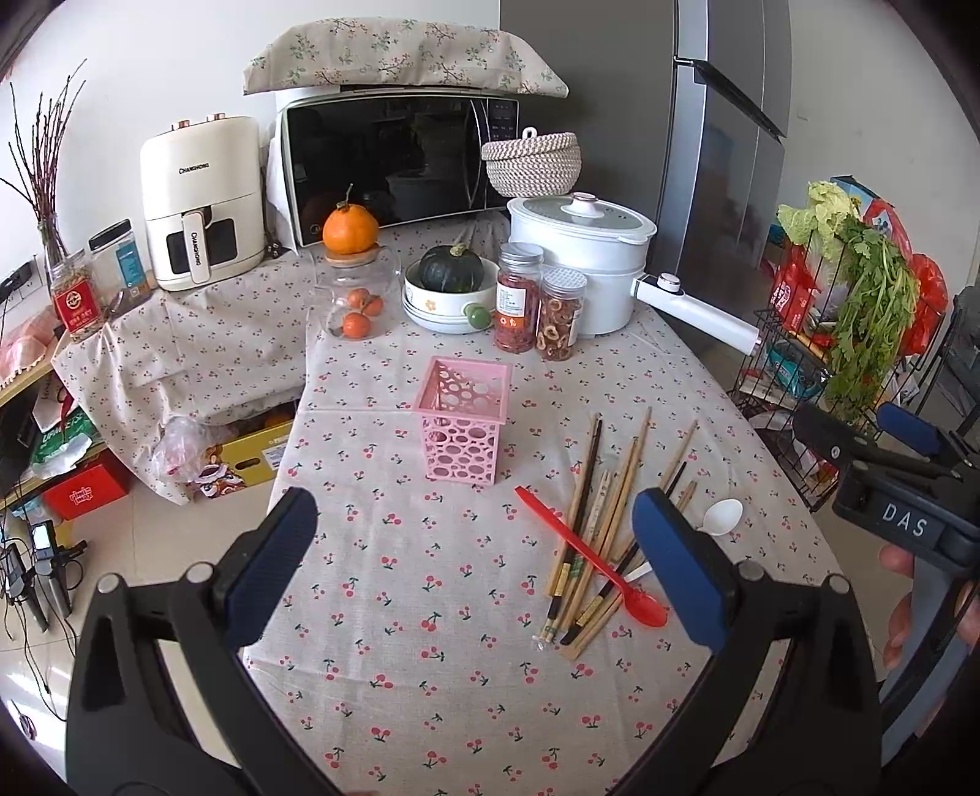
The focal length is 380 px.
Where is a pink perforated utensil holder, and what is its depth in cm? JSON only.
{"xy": [460, 401], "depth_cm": 38.3}
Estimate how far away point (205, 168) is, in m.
0.408
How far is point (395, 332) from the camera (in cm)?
56.3
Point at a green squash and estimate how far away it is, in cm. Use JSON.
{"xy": [447, 269], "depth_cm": 52.7}
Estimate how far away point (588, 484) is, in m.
0.360
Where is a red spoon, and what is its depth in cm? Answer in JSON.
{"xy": [644, 609], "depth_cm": 25.1}
